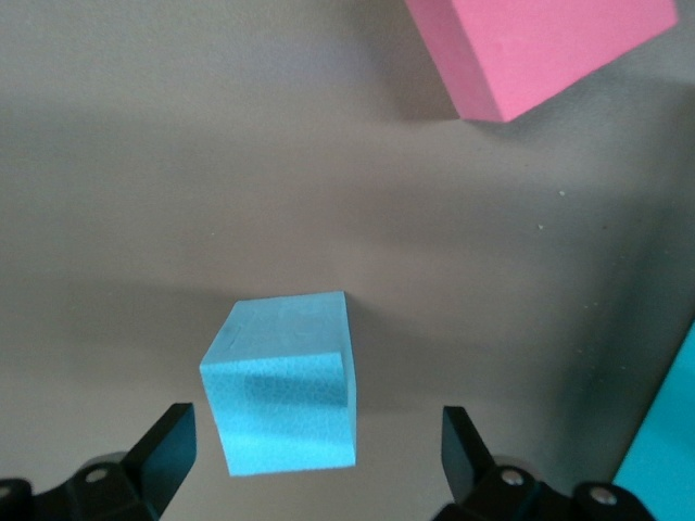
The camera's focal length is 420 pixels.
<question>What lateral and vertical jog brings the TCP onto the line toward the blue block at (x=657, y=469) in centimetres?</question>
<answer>18.6 cm to the right and 6.6 cm down, roughly.</answer>
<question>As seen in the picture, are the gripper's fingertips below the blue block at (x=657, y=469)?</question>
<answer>No.</answer>
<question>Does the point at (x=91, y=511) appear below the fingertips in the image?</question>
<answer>Yes.</answer>
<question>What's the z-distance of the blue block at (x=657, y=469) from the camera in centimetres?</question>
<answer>Depth: 23.7 cm.</answer>
